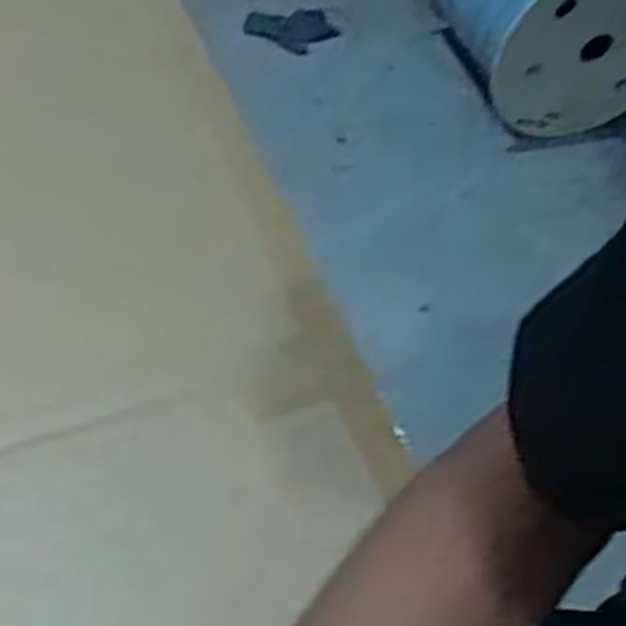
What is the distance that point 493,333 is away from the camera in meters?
1.527

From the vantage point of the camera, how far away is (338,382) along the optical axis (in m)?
0.597

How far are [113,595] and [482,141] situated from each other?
135.3cm

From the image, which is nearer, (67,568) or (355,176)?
(67,568)

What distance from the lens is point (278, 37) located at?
1.901 meters

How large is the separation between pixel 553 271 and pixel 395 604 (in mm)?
1330

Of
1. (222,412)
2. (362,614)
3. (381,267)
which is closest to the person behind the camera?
(362,614)

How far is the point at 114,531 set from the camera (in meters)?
0.535

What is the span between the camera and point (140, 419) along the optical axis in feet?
1.877

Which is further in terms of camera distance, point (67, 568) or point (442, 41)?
point (442, 41)

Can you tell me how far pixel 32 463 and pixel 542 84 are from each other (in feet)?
4.415

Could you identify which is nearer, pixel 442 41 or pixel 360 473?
pixel 360 473

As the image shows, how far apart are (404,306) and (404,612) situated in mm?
1146

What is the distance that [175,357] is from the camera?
1.939 feet

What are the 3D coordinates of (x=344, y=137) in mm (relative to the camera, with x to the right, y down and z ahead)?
(51, -286, 1749)

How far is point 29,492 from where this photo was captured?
0.548m

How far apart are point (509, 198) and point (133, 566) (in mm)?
1311

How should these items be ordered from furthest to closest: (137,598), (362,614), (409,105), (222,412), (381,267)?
(409,105) → (381,267) → (222,412) → (137,598) → (362,614)

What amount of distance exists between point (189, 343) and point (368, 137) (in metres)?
1.191

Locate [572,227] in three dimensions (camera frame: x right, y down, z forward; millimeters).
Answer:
(416, -138, 1748)

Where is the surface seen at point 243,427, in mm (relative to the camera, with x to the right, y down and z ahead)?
(-37, 60, 571)

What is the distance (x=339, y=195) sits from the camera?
164.4cm

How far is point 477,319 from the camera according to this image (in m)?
1.566
